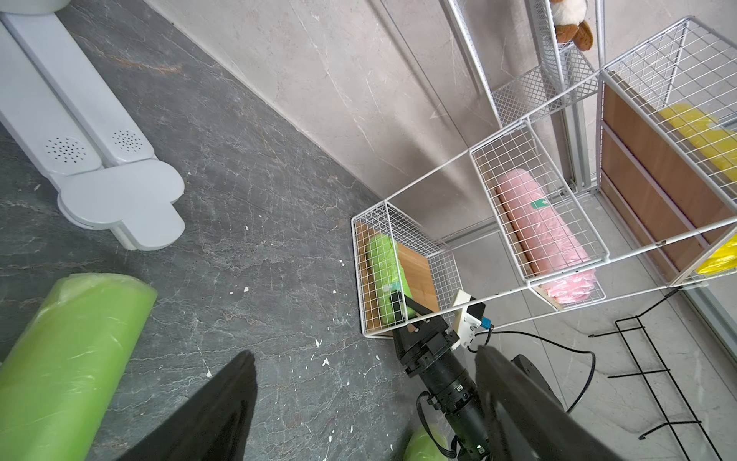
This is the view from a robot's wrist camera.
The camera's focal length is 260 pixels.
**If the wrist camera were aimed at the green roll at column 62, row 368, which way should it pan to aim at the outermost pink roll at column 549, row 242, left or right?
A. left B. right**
B.

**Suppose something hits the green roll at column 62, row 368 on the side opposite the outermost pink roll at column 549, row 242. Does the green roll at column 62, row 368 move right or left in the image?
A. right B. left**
A.

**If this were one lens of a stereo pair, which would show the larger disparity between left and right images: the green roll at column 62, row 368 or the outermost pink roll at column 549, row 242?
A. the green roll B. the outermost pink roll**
A.

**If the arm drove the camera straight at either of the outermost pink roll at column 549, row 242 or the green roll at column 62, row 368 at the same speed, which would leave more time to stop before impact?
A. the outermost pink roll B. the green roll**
A.

